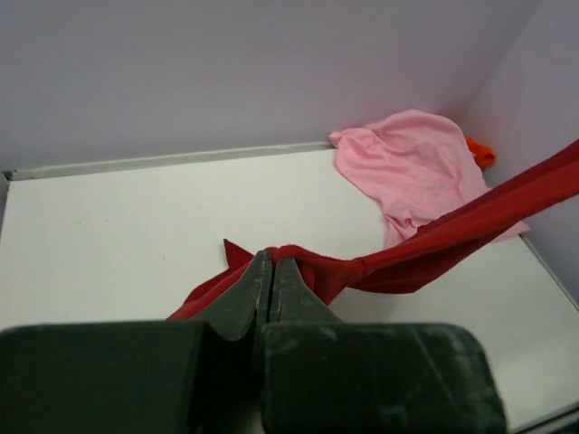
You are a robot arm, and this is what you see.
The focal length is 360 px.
pixel x=520, y=165 minus pixel x=559, y=36 depth	13 centimeters
pixel x=538, y=291 camera distance	76 centimeters
pixel x=501, y=277 camera distance	77 centimeters
